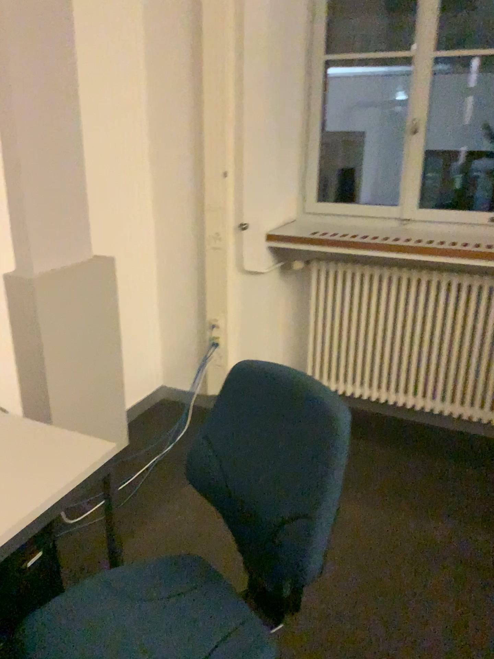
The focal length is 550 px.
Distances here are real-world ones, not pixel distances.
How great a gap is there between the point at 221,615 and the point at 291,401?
479 mm

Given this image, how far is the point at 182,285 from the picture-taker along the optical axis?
9.67 ft

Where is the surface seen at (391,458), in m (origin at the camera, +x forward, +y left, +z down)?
(2.64, -0.70, 0.66)

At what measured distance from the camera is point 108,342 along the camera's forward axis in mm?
2539

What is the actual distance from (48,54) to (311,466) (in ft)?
6.05

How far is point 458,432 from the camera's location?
2.83 meters

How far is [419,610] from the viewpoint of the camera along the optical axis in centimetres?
180

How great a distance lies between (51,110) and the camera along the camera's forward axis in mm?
2098

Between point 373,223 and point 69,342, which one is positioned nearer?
point 69,342

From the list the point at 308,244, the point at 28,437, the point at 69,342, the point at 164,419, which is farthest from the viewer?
the point at 164,419

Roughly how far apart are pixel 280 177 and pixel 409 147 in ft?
2.17

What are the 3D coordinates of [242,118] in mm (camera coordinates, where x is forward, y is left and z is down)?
(2518, 19, -938)

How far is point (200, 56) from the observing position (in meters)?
2.52

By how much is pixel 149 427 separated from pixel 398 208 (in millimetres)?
1741

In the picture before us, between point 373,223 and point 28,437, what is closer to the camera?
point 28,437

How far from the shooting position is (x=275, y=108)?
274 cm

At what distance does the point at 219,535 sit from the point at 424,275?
1.55 metres

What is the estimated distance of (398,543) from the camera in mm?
2090

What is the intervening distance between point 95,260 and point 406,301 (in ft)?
5.01

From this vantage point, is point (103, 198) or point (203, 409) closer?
point (103, 198)

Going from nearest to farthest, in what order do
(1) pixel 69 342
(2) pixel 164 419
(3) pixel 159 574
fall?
(3) pixel 159 574, (1) pixel 69 342, (2) pixel 164 419

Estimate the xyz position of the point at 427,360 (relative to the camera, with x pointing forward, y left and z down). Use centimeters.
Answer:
(281, -93, 20)

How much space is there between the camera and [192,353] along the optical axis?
10.1 feet
